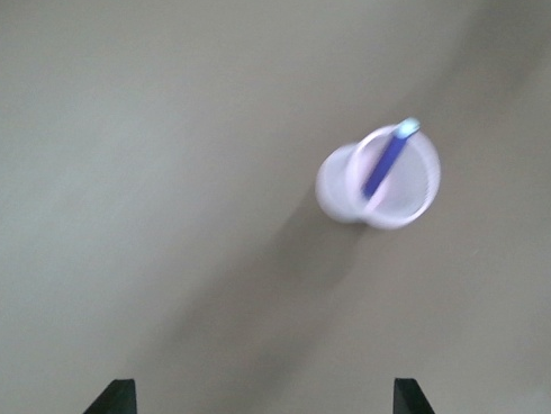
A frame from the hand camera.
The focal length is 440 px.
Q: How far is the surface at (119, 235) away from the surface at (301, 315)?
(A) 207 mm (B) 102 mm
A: A
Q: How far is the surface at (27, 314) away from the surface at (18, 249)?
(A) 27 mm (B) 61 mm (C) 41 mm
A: B
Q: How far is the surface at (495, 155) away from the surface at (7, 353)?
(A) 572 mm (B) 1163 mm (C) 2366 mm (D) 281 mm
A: A
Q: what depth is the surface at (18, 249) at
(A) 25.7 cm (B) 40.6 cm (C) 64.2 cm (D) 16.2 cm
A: B
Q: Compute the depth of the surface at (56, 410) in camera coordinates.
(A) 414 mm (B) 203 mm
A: A
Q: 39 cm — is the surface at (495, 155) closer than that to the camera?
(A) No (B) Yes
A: A
